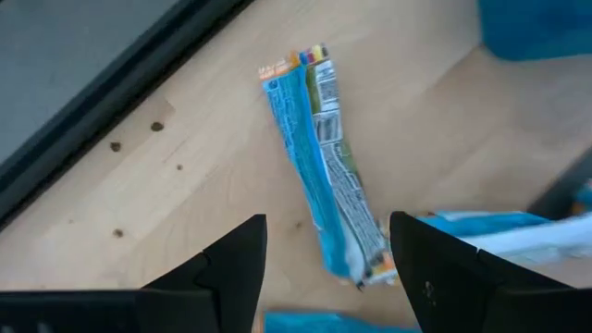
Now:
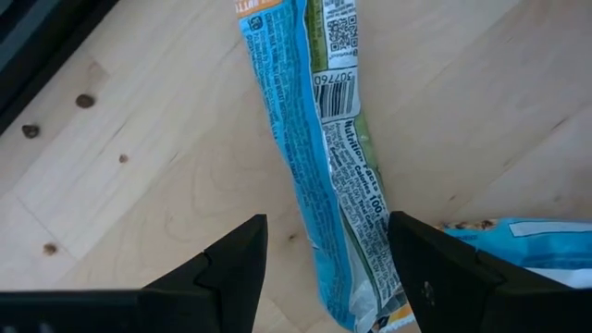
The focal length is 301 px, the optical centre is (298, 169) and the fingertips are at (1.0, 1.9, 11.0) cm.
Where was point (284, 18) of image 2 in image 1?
[291, 81]
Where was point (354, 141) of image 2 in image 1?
[340, 156]
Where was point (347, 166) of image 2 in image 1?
[337, 172]
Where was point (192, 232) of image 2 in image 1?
[225, 219]
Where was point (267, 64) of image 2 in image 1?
[282, 109]
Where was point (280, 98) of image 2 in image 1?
[291, 130]
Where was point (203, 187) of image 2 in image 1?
[236, 187]
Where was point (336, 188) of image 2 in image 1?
[331, 185]
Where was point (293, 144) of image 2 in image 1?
[302, 159]
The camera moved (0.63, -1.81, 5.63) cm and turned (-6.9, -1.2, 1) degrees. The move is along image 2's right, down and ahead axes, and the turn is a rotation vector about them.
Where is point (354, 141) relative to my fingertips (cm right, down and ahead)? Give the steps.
Same point in image 1: (340, 156)
Lens distortion: small
Corrected for the turn = (340, 156) rotated by (6.9, 1.2, -1) degrees = (346, 118)
Shift in y = 118 − 141 = -23 px
Pixels from centre = 118 − 169 = -51 px
Depth = (focal length × move down − pixels from centre × move ahead) ÷ shift = (301 × (-1.81) − (-51) × 5.63) ÷ (-23) = (-544.81 − (-287.13)) ÷ (-23) = -257.68 ÷ (-23) = 11.2 cm
Right of the camera = (x − centre x) × depth ÷ focal length = (354 − 298) × 11.2 ÷ 301 = 2.1 cm
Down from the camera = (y − centre y) × depth ÷ focal length = (141 − 169) × 11.2 ÷ 301 = -1.0 cm
Offset = (right, down, depth) − fingertips = (2.1, -1.0, 11.2) − (1.0, 1.9, 11.0) = (1.1, -2.9, 0.2) cm
Between the fingers? no
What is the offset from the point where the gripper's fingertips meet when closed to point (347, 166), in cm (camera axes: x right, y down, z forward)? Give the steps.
Same point in image 1: (337, 172)
Lens distortion: small
Corrected for the turn = (337, 172) rotated by (6.9, 1.2, -1) degrees = (343, 135)
Shift in y = 135 − 166 = -31 px
Pixels from centre = 135 − 169 = -34 px
Depth = (focal length × move down − pixels from centre × move ahead) ÷ shift = (301 × (-1.81) − (-34) × 5.63) ÷ (-31) = (-544.81 − (-191.42)) ÷ (-31) = -353.39 ÷ (-31) = 11.4 cm
Right of the camera = (x − centre x) × depth ÷ focal length = (347 − 298) × 11.4 ÷ 301 = 1.9 cm
Down from the camera = (y − centre y) × depth ÷ focal length = (166 − 169) × 11.4 ÷ 301 = -0.1 cm
Offset = (right, down, depth) − fingertips = (1.9, -0.1, 11.4) − (1.0, 1.9, 11.0) = (0.9, -2.0, 0.4) cm
Between the fingers? maybe
